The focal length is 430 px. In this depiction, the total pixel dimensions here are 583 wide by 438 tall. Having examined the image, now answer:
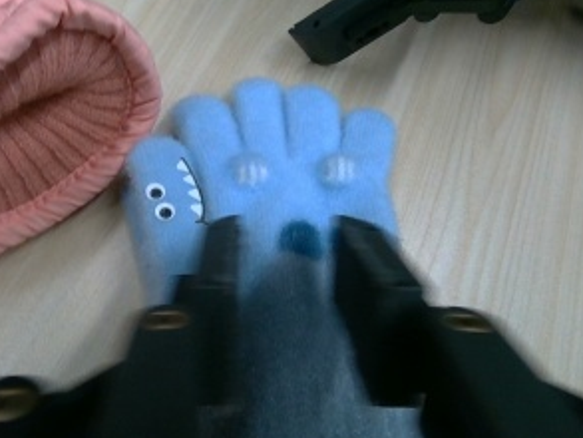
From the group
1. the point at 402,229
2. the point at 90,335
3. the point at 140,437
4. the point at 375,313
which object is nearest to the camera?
the point at 140,437

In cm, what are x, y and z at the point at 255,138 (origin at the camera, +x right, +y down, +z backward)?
(-1.2, -2.6, -13.7)

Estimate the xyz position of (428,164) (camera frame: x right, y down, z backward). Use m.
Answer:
(0.055, -0.022, -0.182)

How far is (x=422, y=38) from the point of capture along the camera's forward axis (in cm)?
21.5

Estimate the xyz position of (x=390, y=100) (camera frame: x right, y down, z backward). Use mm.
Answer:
(42, -51, -192)

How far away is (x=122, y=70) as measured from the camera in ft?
0.388

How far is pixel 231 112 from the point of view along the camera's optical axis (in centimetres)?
15.0

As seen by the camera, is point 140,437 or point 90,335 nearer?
point 140,437

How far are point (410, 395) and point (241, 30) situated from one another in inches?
6.47

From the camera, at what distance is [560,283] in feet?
0.572

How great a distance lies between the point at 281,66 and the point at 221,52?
26mm

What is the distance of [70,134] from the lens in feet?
0.386

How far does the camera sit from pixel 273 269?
105 millimetres

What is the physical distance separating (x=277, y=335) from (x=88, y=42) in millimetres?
87

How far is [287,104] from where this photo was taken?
0.511 ft

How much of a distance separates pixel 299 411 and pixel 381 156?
0.088m

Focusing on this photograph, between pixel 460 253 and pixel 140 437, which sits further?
pixel 460 253

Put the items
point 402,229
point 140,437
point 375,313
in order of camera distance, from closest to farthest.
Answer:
point 140,437
point 375,313
point 402,229

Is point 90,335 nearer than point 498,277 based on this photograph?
Yes

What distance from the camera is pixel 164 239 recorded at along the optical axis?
4.03 inches

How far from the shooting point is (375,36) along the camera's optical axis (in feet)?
0.578

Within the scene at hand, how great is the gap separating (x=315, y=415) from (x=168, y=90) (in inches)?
5.05

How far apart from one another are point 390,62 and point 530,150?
0.073 m
